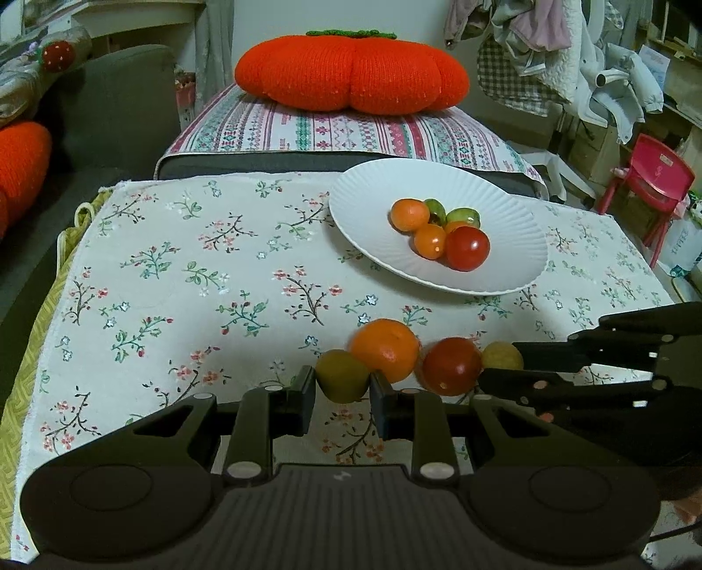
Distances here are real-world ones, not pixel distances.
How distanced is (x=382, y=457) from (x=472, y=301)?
0.157 m

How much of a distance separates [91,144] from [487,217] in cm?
53.0

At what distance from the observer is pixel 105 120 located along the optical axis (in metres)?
0.306

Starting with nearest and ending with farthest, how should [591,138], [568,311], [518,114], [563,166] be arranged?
[568,311] < [591,138] < [563,166] < [518,114]

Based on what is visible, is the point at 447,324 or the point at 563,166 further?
the point at 563,166

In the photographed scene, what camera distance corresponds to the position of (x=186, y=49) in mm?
1198

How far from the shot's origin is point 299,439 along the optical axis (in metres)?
0.178

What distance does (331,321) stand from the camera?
0.784 ft

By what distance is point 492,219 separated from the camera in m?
0.319

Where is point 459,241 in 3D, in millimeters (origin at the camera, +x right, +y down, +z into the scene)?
(97, -48, 254)

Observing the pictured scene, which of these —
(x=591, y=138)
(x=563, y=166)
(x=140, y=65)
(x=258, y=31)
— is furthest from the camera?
(x=258, y=31)

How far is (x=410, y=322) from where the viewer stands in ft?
0.795

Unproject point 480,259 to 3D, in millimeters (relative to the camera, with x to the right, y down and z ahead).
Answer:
(116, -34, 256)

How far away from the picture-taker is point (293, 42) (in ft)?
1.150

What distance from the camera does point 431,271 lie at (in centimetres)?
26.2

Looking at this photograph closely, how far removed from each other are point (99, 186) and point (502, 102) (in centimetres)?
129.2

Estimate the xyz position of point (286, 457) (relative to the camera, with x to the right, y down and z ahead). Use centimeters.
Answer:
(-3.1, 8.9, 16.9)

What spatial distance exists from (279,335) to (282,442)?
0.077 m

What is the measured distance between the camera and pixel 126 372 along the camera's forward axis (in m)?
0.190

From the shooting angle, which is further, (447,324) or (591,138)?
(591,138)

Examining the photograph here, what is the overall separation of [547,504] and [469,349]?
0.158 metres

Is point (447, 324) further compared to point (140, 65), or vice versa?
point (140, 65)

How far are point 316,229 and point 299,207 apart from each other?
3.7cm
